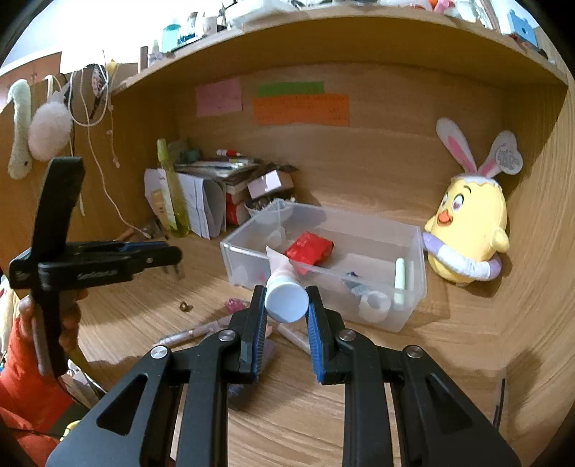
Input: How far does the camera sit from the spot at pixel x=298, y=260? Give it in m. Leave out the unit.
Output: 0.348
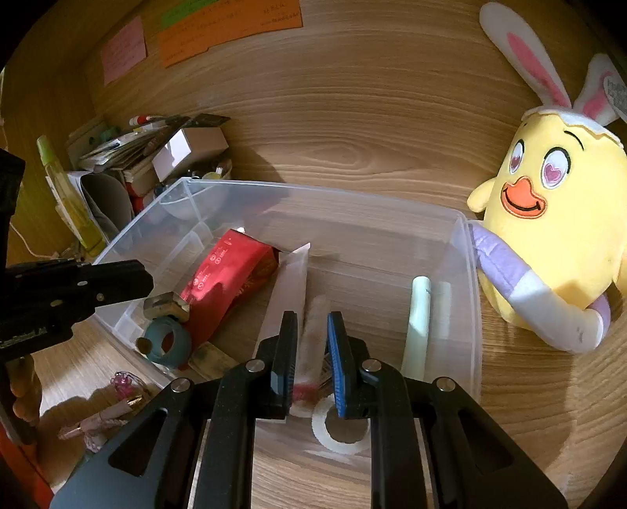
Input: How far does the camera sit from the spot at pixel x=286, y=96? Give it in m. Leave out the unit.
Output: 0.218
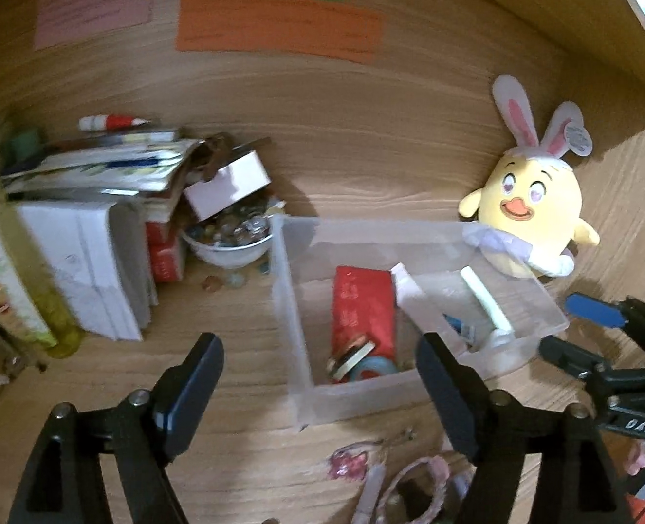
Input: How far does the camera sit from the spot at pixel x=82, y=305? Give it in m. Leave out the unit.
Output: 0.189
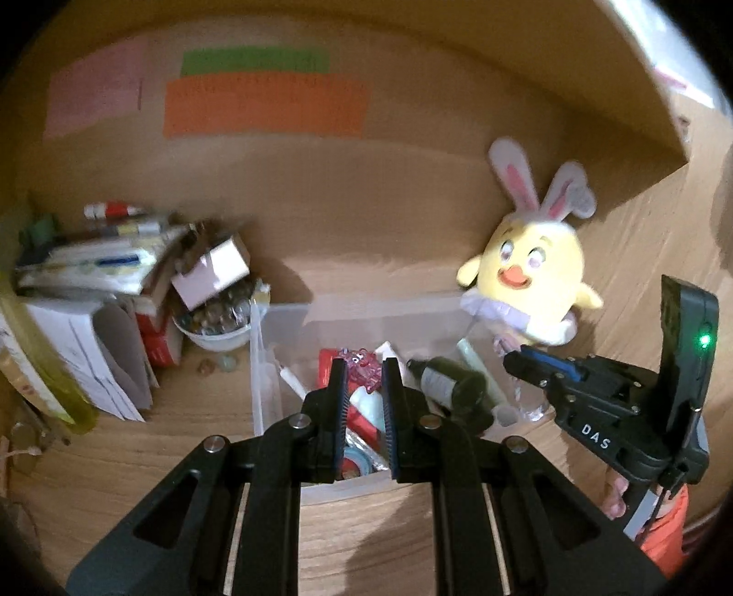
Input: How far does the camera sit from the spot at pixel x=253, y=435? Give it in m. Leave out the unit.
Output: 0.214
